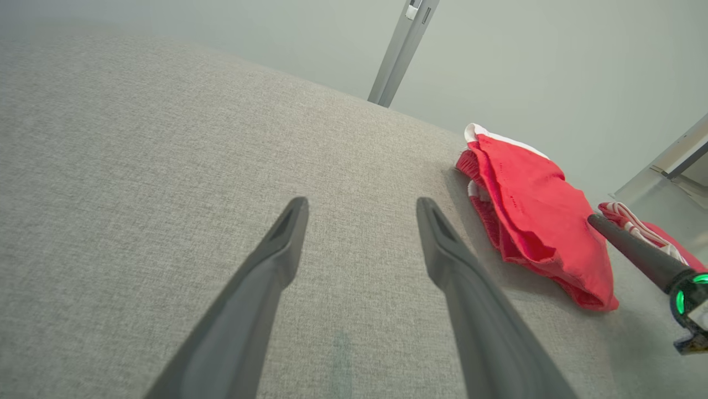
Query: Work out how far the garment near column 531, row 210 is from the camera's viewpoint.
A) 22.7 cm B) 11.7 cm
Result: A
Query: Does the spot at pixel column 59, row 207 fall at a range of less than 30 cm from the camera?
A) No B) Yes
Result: B
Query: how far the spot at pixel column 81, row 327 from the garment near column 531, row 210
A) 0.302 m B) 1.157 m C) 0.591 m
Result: A
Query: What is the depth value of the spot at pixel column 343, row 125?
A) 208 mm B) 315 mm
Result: B
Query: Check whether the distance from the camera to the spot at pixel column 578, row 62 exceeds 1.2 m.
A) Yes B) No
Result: B
